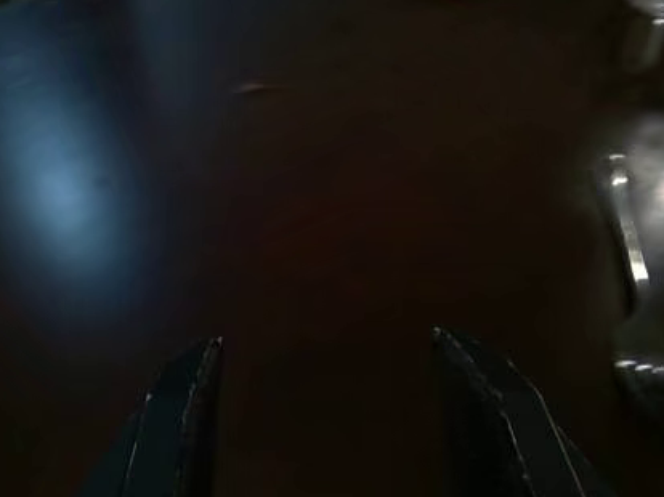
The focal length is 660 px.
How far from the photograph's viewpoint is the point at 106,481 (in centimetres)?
7.1

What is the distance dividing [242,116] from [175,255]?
0.134 metres

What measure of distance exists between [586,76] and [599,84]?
0.012 m

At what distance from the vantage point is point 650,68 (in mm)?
444

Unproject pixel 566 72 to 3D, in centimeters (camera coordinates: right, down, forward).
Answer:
(15.1, -11.3, 44.1)

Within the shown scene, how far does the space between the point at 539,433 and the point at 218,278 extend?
0.221 metres

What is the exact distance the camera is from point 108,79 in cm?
44.4

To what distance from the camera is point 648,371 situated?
0.818 feet

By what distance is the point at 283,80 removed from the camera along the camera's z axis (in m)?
0.437

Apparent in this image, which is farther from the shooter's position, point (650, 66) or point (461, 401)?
point (650, 66)

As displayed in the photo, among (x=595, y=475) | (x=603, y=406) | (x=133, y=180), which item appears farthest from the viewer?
(x=133, y=180)

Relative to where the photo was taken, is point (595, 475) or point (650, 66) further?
point (650, 66)

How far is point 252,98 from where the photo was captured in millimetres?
418

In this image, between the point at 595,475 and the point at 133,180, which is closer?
the point at 595,475

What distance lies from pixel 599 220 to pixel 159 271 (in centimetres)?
20.6

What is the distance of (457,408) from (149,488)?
4.7 centimetres

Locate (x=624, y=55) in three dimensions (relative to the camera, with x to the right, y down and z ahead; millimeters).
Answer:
(194, -129, 460)

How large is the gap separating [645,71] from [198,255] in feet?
1.050

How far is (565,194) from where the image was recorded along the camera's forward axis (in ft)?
1.101

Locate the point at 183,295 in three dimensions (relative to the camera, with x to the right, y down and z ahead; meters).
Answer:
(-0.065, 0.021, 0.279)

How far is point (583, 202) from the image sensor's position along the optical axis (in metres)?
0.330

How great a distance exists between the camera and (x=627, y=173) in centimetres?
34.7

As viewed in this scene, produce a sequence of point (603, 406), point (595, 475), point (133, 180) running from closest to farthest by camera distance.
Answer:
point (595, 475) → point (603, 406) → point (133, 180)
